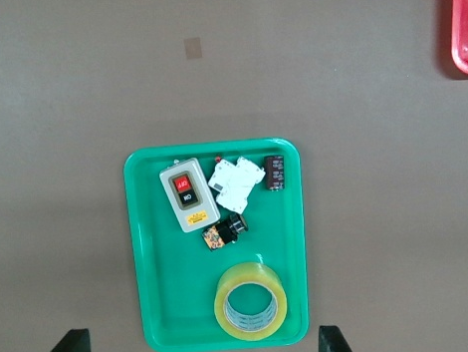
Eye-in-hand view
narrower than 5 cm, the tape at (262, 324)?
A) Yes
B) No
B) No
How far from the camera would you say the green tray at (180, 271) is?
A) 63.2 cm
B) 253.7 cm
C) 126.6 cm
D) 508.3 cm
A) 63.2 cm
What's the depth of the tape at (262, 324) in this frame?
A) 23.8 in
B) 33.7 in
A) 23.8 in
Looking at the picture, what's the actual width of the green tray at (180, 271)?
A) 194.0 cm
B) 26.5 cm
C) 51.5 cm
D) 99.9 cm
B) 26.5 cm
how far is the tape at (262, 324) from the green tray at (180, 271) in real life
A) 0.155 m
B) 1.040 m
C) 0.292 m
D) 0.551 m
A) 0.155 m
